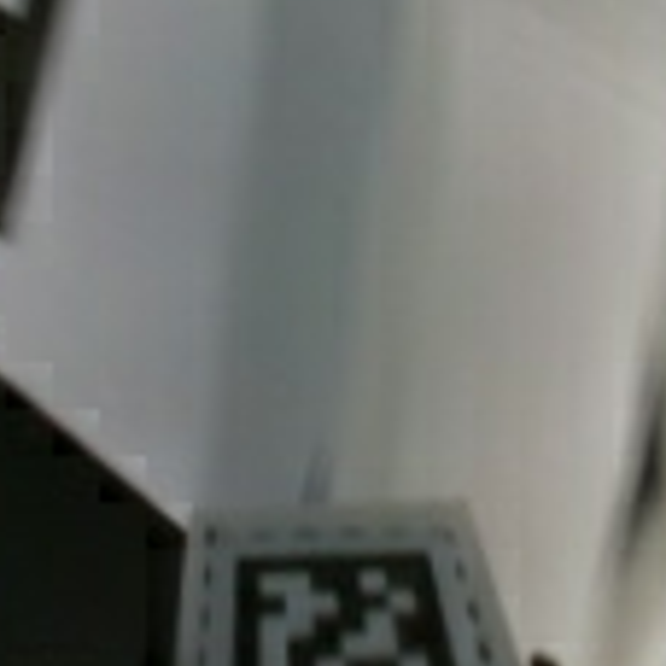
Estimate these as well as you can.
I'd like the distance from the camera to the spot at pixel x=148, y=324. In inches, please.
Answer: About 5.6 inches.
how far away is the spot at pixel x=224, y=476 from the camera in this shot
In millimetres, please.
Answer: The depth is 147 millimetres.
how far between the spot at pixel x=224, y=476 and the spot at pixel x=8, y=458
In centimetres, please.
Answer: Roughly 3.4 centimetres in a straight line.
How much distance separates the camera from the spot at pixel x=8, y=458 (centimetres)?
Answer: That's 14.2 centimetres.
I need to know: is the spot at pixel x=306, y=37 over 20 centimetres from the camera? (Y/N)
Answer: N
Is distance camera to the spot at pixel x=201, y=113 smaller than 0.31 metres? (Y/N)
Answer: Y
